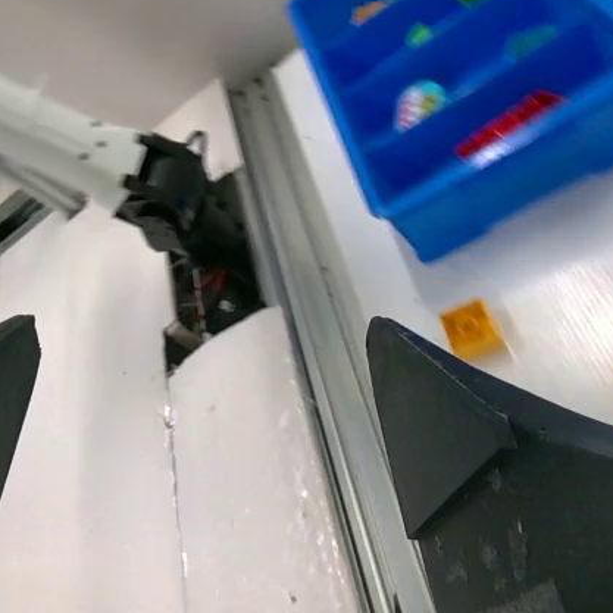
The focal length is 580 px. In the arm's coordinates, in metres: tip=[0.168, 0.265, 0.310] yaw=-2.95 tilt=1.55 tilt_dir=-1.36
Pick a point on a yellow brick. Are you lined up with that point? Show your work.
Yellow brick: at (472, 334)
Going straight down, the gripper lands at: (523, 539)
Offset right in the picture ≈ 0.009 m, ignoring height (the point only appears left of the landing spot because of the viewpoint)
Offset up in the picture ≈ 0.122 m
Picture right, in the arm's axes = (cos(yaw), sin(yaw)) = (cos(-2.95), sin(-2.95)) = (-0.982, -0.190)
Picture up, in the arm's axes = (-sin(yaw), cos(yaw)) = (0.190, -0.982)
Move = offset right * picture right + offset up * picture up = 0.009 * (-0.982, -0.190) + 0.122 * (0.190, -0.982) = (0.014, -0.122) m
Target = tip + move = (0.168, 0.265) + (0.014, -0.122) = (0.182, 0.143) m
Length of the move = sqrt(0.014^2 + (-0.122)^2) = 0.123 m
Lined up (within 0.02 m)? 0.123 >= 0.02, so no
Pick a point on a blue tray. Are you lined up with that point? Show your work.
Blue tray: at (440, 197)
Going straight down, the gripper lands at: (523, 539)
Offset right in the picture ≈ 0.026 m, ignoring height (the point only appears left of the landing spot because of the viewpoint)
Offset up in the picture ≈ 0.197 m
Picture right, in the arm's axes = (cos(yaw), sin(yaw)) = (cos(-2.95), sin(-2.95)) = (-0.982, -0.190)
Picture up, in the arm's axes = (-sin(yaw), cos(yaw)) = (0.190, -0.982)
Move = offset right * picture right + offset up * picture up = 0.026 * (-0.982, -0.190) + 0.197 * (0.190, -0.982) = (0.012, -0.198) m
Target = tip + move = (0.168, 0.265) + (0.012, -0.198) = (0.180, 0.067) m
Length of the move = sqrt(0.012^2 + (-0.198)^2) = 0.198 m
Lined up (within 0.02 m)? 0.198 >= 0.02, so no
